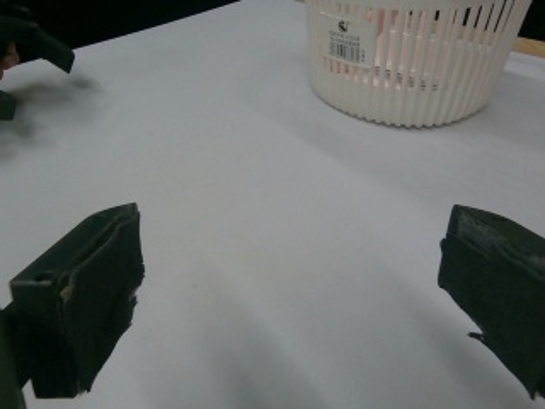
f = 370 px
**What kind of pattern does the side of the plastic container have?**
It has a row of narrow upright slats with gaps between them.

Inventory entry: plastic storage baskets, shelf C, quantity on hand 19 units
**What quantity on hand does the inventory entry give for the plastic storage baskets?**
19 units

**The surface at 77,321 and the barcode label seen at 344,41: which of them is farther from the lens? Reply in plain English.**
Comparing the surface at 77,321 with the barcode label seen at 344,41, the object at greater depth is the barcode label seen at 344,41.

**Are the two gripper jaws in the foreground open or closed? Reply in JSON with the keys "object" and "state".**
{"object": "gripper jaws", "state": "open"}

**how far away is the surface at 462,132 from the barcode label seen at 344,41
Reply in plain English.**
The barcode label seen at 344,41 and the surface at 462,132 are 10.6 cm apart.

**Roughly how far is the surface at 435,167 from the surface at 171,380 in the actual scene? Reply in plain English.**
As the crow flies, the surface at 435,167 to the surface at 171,380 is 19.8 cm.

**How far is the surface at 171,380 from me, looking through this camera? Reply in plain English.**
The distance between the lens and the surface at 171,380 is 15.2 cm.

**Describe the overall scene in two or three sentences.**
Two dark gripper jaws reach in from the left and right over a plain white surface. A pale plastic basket stands at the top right, and part of another dark object shows at the upper left. The middle of the surface is empty.

